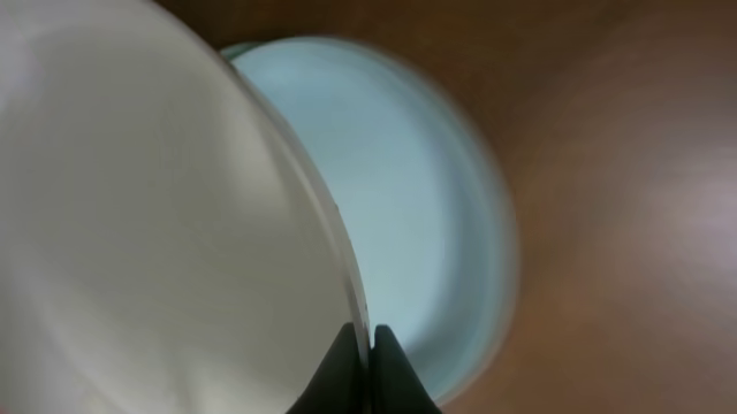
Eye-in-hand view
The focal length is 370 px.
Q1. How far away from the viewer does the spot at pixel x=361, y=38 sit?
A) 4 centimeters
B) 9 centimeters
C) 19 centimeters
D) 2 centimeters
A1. C) 19 centimeters

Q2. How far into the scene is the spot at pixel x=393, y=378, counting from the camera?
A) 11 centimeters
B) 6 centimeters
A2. B) 6 centimeters

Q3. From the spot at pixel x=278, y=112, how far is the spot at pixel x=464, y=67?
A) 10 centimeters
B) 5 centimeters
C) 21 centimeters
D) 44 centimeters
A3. A) 10 centimeters

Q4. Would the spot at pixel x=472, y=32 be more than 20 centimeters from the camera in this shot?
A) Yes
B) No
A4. B) No

